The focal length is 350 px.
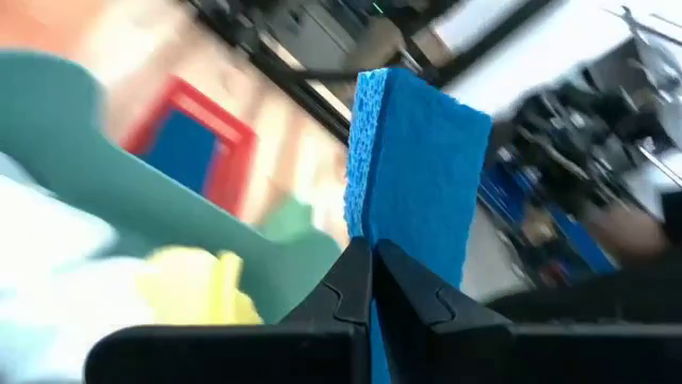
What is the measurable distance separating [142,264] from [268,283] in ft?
0.426

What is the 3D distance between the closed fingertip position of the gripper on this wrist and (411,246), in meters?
0.013

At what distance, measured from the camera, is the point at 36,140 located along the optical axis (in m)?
0.226

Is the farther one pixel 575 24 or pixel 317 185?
pixel 575 24

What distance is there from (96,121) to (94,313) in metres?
0.135

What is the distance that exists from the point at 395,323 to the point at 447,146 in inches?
2.46

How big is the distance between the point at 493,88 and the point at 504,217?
1.874 metres

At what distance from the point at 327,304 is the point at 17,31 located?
448mm

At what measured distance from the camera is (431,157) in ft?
0.368

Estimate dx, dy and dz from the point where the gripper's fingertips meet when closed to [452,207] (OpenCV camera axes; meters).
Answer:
(0.027, -0.015, 0.009)

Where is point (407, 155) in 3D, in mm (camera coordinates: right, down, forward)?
(20, -13, 108)

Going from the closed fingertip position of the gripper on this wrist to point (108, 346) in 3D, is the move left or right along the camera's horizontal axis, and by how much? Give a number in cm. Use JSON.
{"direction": "left", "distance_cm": 3.4}

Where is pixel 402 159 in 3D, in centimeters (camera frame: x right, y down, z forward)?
(1.8, -1.1, 10.8)

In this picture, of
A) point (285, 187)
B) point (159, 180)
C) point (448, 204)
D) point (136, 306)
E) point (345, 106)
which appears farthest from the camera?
point (345, 106)

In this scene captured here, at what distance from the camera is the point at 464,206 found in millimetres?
121

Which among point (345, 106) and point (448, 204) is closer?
point (448, 204)

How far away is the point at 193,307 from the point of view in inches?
8.46

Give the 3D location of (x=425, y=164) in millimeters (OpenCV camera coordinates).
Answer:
(27, -10, 112)

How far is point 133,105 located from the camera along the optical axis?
0.388 m

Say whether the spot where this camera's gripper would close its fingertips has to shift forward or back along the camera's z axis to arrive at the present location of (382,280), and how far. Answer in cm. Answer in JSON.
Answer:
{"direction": "back", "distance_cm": 2.3}

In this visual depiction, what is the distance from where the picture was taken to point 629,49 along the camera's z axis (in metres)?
3.693

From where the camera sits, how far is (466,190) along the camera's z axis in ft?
0.396

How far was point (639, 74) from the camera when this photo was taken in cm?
379.0

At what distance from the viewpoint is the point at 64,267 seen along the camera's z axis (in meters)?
0.188

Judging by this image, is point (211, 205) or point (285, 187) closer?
point (211, 205)

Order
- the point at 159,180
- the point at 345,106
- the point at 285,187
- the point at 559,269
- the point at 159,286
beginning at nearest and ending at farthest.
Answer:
the point at 159,286, the point at 159,180, the point at 285,187, the point at 345,106, the point at 559,269

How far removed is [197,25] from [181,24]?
4.0cm
